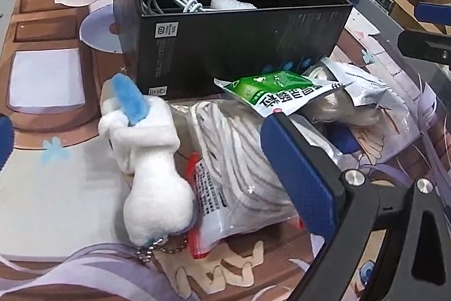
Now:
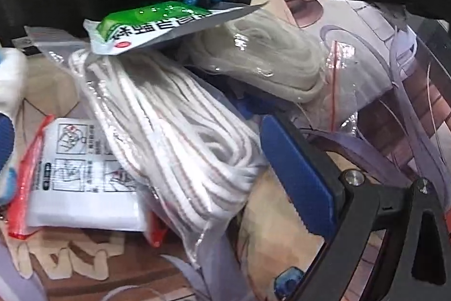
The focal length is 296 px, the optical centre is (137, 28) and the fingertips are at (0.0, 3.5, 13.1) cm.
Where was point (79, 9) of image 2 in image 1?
[206, 67]
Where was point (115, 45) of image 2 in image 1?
[273, 110]
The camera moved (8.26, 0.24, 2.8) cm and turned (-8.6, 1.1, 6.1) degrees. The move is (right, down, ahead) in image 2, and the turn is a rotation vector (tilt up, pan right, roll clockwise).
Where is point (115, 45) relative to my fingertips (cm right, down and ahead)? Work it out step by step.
Same point in image 1: (273, 110)
Lens distortion: too large to triangulate
Depth by eye ~ 12.4 cm
Right of the camera = (x - centre x) * depth / focal length = (115 - 137) * 12.4 / 296 = -0.9 cm
Down from the camera = (y - centre y) * depth / focal length = (45 - 28) * 12.4 / 296 = 0.7 cm
Offset = (right, down, depth) - fingertips = (-0.9, 0.7, 12.4) - (0.0, 3.5, 13.1) = (-0.9, -2.8, -0.7) cm
Would closing now pinch that exact spot? no
